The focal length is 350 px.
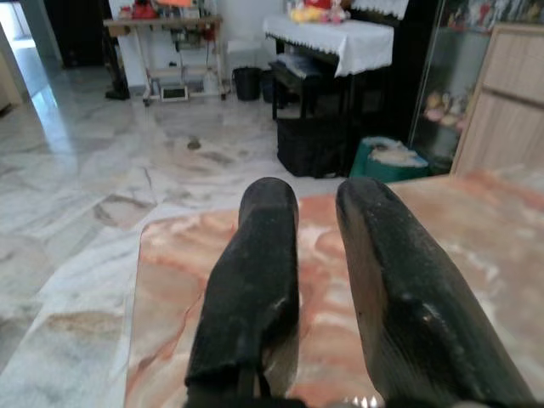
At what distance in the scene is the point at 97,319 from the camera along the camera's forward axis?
120.0 cm

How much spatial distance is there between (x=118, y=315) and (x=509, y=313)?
3.995 feet

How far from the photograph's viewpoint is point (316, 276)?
1.114 ft

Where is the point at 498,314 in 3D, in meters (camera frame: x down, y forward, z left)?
(0.102, 0.304, -0.204)

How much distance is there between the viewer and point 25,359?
1073 mm

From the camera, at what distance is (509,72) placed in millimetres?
960

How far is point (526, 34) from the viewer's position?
905mm

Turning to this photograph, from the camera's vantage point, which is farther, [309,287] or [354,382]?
[309,287]

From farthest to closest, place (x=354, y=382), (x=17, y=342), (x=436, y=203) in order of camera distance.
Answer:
(x=17, y=342), (x=436, y=203), (x=354, y=382)

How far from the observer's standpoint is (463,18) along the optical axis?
1417 millimetres

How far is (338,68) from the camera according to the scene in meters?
1.674

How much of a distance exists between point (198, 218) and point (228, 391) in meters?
0.376

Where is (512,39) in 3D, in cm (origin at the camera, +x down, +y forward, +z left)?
(-44.5, 94.2, -67.0)

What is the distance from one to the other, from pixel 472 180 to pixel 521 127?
24.33 inches

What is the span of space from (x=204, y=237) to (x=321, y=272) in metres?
0.142

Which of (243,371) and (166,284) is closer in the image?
(243,371)

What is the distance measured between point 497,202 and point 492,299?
197 millimetres

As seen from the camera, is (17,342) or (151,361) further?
(17,342)

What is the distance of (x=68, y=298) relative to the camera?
1278 mm

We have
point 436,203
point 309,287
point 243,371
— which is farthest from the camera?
point 436,203

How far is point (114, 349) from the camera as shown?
109.8cm

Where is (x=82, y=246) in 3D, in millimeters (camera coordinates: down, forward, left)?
(210, 1526, 840)

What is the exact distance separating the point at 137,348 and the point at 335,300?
0.569ft
